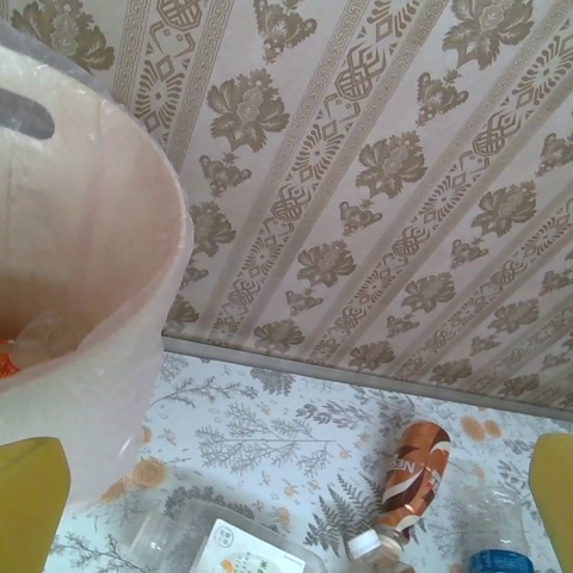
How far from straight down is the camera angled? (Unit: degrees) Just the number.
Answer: 50
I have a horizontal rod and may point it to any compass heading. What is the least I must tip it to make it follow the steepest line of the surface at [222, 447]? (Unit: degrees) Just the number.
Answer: 0
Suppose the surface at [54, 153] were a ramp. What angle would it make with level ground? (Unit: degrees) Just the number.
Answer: 85
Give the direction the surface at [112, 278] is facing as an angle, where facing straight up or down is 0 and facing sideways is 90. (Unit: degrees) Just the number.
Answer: 85
